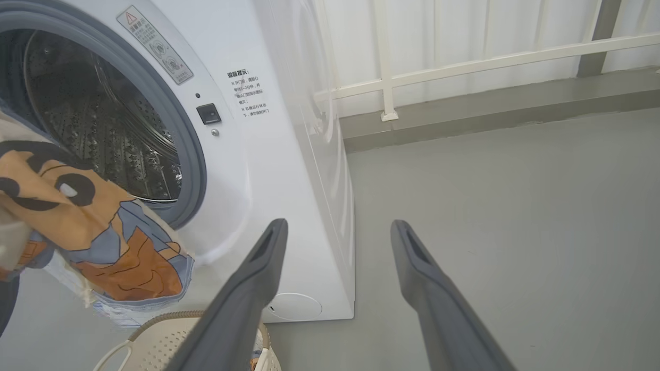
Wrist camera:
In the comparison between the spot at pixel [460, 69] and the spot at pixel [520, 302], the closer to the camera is the spot at pixel [520, 302].
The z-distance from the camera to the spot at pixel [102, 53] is twenty-seven centimetres.
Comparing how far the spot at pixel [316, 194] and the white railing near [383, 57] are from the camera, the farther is the white railing near [383, 57].
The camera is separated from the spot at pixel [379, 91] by one hundred three centimetres.
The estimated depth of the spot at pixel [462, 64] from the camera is ninety-two centimetres.
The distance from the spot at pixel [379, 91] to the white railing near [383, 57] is fifteen centimetres.
